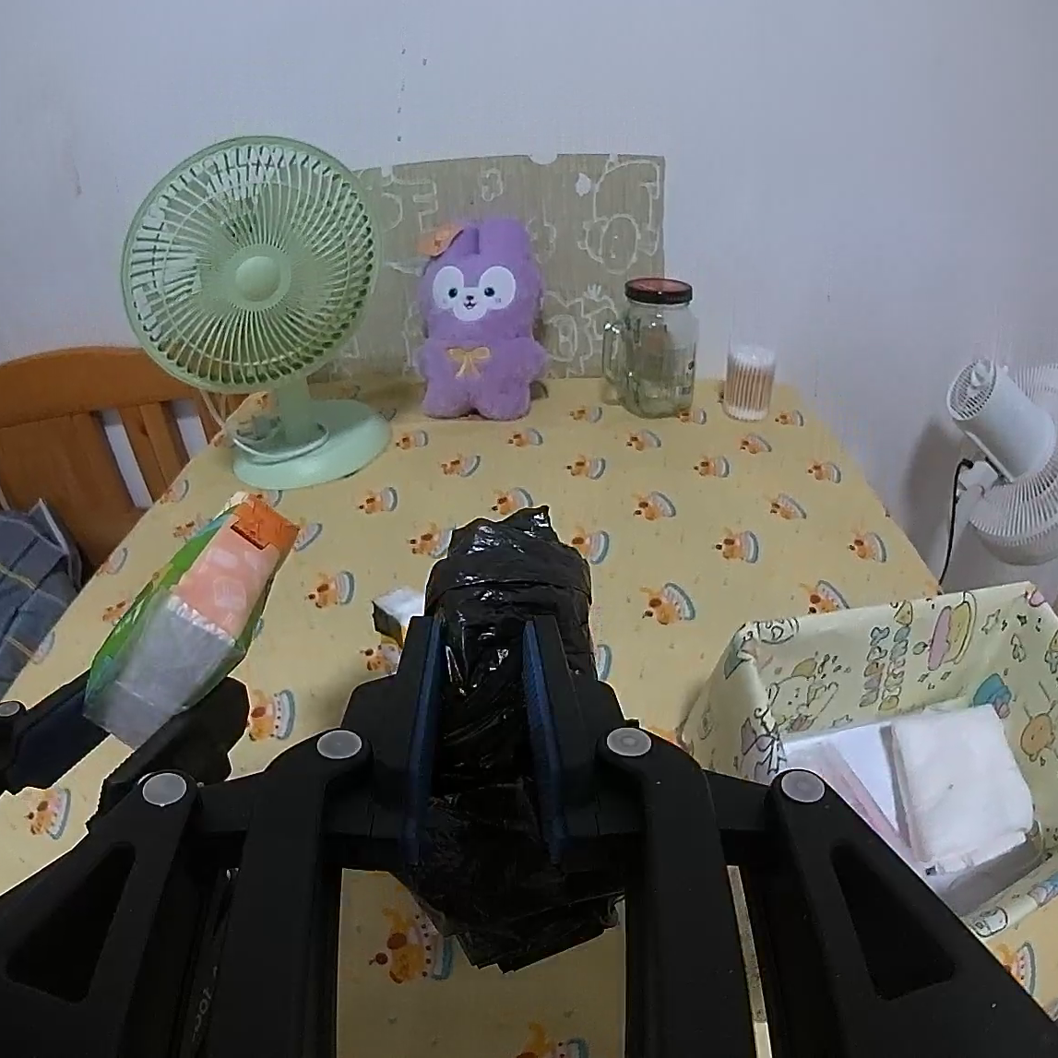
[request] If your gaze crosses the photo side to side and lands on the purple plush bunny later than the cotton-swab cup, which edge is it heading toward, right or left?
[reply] left
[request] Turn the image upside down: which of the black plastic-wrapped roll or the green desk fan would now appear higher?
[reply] the black plastic-wrapped roll
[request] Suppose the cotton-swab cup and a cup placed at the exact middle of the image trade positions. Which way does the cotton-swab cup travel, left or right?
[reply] left
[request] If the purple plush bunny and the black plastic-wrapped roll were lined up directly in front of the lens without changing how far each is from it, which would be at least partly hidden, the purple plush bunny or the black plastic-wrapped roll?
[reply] the purple plush bunny
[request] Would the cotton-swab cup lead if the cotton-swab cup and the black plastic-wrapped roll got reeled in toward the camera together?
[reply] no
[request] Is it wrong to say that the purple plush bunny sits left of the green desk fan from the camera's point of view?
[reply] yes
